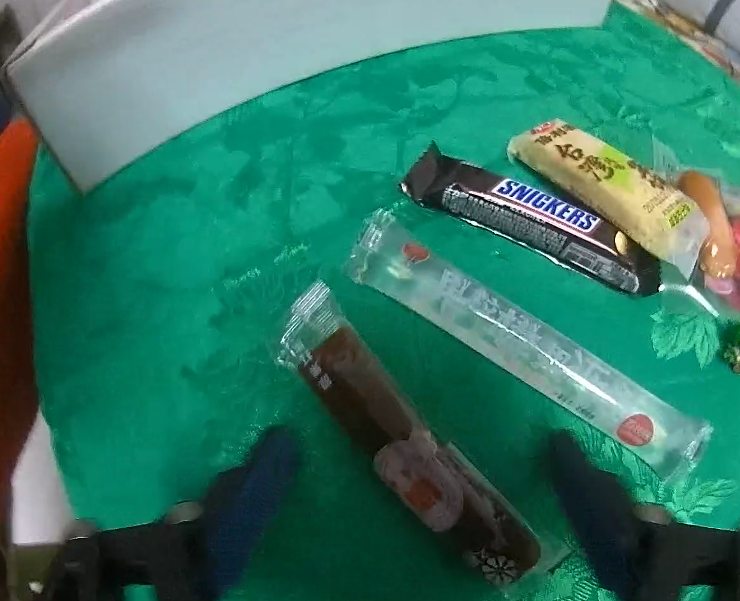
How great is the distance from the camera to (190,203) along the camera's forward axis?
0.175 metres

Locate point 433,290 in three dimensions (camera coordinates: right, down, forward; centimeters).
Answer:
(2.3, -0.4, 14.0)

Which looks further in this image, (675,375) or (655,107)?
(655,107)

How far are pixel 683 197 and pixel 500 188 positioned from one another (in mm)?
83

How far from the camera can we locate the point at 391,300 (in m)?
0.144

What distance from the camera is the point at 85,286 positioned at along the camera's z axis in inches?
6.21

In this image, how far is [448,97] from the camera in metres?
0.206

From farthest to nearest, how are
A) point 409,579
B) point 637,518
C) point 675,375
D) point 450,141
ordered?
1. point 450,141
2. point 675,375
3. point 409,579
4. point 637,518

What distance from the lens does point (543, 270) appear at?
0.147 metres

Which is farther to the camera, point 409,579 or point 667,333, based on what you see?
point 667,333

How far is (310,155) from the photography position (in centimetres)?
18.5

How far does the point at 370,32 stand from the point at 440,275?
7.54 inches

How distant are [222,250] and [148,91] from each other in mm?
119

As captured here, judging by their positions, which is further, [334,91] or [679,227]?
[334,91]

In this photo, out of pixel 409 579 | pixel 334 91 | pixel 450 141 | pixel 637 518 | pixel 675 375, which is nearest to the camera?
pixel 637 518

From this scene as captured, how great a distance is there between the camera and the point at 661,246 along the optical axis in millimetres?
128

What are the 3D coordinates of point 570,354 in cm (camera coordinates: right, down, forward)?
(6.9, 1.8, 12.4)

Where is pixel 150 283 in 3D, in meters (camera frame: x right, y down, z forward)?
(-0.097, -0.009, 0.155)

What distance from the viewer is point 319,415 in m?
0.125

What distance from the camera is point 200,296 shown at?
0.150m

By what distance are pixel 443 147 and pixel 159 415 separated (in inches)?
6.78

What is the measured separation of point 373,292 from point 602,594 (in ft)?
0.454

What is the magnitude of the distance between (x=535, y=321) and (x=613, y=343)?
0.115ft
